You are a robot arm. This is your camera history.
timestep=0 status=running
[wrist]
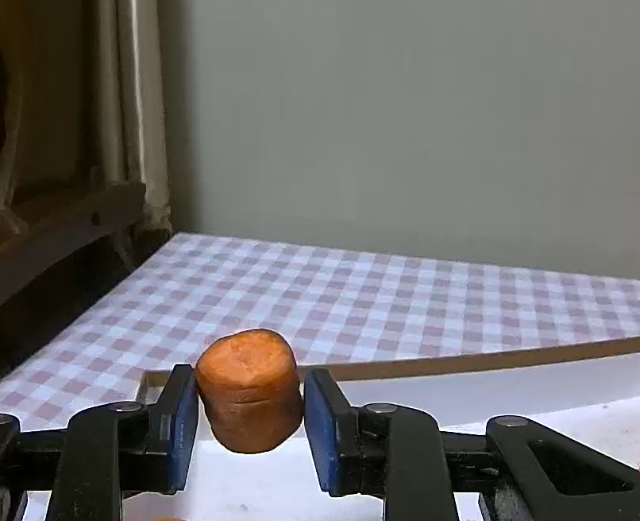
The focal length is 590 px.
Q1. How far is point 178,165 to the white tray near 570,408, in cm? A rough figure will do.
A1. 50 cm

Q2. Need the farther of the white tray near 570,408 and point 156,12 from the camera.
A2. point 156,12

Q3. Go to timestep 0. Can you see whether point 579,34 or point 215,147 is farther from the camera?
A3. point 215,147

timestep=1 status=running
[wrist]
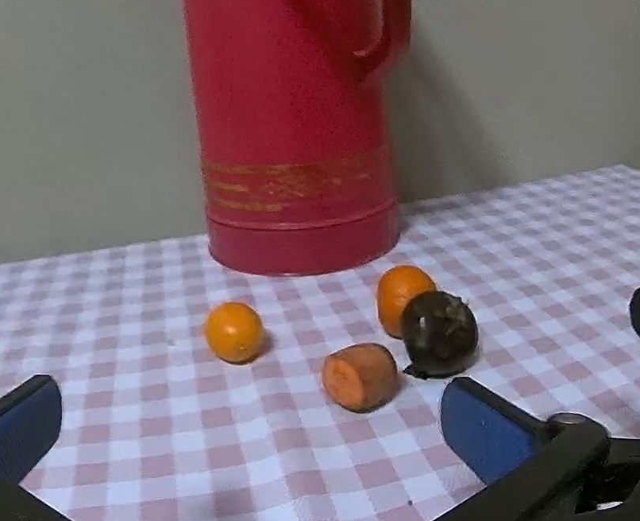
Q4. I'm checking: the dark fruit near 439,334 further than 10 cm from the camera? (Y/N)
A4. Y

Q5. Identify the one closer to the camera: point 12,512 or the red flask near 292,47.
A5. point 12,512

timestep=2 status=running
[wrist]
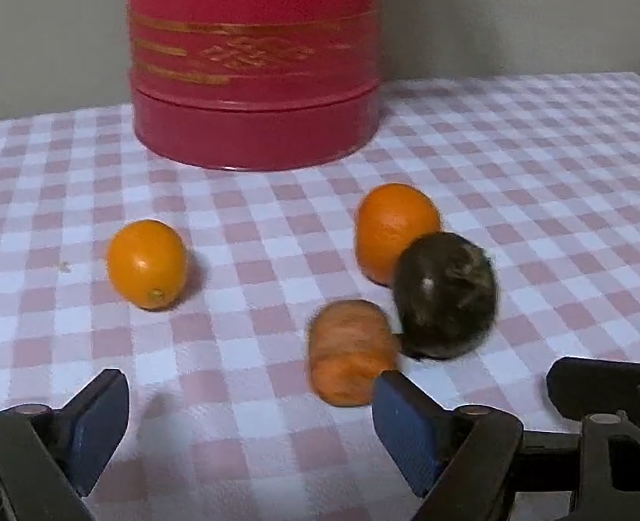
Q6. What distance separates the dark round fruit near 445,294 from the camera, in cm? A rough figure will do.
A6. 19 cm

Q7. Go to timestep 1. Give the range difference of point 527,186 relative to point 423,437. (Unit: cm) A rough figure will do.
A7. 33 cm

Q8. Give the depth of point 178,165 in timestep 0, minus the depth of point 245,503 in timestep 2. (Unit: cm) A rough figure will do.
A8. 51 cm

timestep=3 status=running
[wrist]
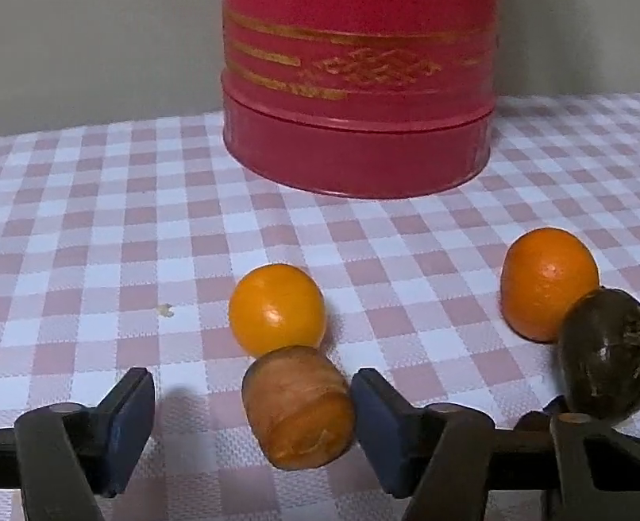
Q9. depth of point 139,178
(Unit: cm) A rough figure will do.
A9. 29 cm

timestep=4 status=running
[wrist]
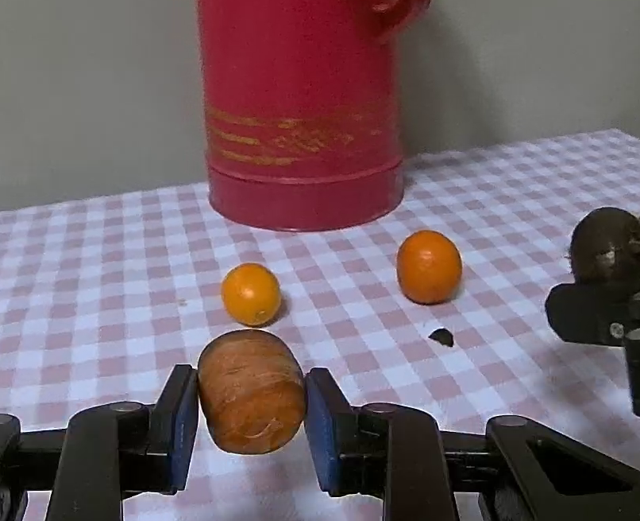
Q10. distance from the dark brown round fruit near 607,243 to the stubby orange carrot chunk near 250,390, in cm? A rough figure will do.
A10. 12 cm

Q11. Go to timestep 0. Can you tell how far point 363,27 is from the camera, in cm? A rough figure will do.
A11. 55 cm

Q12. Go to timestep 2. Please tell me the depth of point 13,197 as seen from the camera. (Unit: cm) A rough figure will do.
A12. 28 cm

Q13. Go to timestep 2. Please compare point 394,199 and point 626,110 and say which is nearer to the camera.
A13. point 394,199

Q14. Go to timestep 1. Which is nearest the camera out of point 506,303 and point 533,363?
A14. point 533,363

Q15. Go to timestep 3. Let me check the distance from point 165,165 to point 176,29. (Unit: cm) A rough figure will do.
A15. 12 cm

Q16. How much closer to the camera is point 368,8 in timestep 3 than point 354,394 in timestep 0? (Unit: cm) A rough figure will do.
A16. 7 cm

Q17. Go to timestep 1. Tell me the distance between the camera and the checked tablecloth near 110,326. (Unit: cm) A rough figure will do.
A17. 36 cm

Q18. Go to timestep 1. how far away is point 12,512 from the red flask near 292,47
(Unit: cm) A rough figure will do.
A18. 35 cm

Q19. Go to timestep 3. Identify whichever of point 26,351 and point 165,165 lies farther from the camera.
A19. point 165,165

